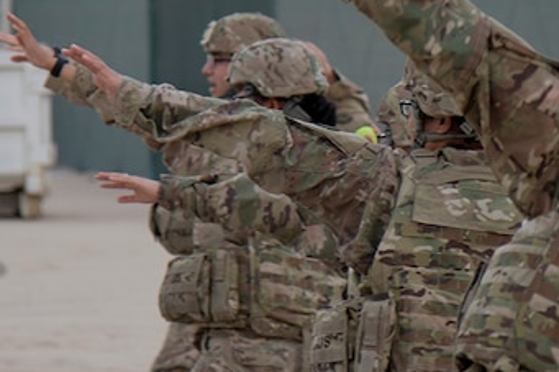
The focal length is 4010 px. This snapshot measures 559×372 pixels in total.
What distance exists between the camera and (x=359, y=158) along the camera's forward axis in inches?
373

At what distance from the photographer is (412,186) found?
9.14m

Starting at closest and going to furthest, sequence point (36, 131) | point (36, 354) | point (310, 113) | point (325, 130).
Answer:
point (325, 130)
point (310, 113)
point (36, 354)
point (36, 131)

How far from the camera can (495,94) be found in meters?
6.59

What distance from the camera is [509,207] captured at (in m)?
9.10

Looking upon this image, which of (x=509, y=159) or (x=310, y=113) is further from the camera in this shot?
(x=310, y=113)

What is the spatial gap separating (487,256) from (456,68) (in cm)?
257

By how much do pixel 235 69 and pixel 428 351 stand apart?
2633mm

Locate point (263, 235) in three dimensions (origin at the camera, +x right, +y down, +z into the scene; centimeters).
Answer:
(-5, 14, 1160)

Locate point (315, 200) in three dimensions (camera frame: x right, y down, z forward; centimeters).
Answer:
(9, 3, 950)

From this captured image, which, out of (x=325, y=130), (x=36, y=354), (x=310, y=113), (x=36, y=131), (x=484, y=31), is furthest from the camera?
(x=36, y=131)

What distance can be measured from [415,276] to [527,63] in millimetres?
2501

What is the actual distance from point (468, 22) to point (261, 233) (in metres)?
4.80

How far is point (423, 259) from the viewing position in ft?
29.7

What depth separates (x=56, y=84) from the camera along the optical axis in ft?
40.2

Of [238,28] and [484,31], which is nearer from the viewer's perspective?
[484,31]

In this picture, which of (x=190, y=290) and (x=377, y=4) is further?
(x=190, y=290)

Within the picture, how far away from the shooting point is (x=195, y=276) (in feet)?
39.1

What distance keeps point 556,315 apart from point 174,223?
19.3 ft

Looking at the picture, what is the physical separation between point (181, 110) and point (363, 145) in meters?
2.50

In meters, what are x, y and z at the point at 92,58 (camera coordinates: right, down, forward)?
(-0.56, -0.38, 12.03)

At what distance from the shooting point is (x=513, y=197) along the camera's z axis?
6819mm

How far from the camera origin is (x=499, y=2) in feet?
109
